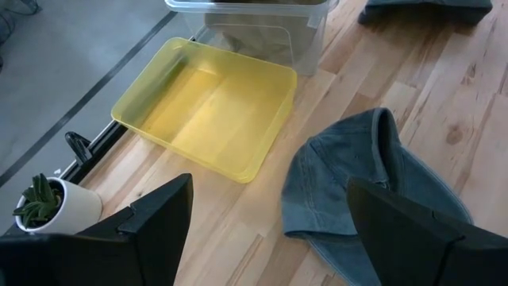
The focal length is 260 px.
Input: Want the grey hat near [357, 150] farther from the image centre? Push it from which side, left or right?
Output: Left.
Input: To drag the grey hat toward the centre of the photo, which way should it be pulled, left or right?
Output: Left.
